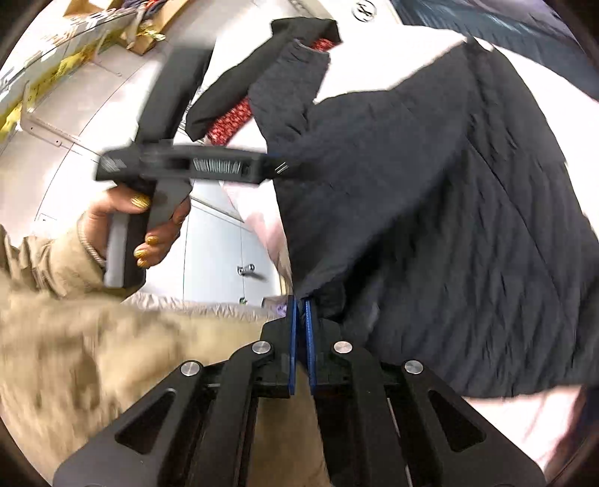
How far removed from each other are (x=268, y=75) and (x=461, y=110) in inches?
20.43

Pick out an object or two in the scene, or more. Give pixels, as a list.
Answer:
- red-lined black garment (233,111)

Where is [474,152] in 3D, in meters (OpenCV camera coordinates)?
(0.197, -0.105, 0.182)

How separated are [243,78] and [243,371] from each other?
2.339ft

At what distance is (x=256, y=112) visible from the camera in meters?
0.466

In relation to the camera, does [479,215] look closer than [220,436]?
No

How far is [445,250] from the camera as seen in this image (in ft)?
0.594

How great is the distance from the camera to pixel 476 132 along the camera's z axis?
18.3 centimetres

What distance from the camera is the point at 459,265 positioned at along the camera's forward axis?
0.173 m

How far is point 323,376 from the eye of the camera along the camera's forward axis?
0.212ft

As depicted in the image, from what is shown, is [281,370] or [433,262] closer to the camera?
[281,370]

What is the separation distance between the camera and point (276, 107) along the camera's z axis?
1.412ft

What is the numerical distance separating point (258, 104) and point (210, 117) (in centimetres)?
22.6

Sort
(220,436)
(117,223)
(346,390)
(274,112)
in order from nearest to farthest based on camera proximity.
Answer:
(220,436)
(346,390)
(117,223)
(274,112)

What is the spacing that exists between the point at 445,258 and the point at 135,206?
0.840 ft

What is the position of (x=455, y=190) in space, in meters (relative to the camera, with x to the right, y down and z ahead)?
(0.160, -0.057, 0.186)

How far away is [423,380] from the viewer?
53 mm

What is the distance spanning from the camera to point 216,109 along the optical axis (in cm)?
58.1
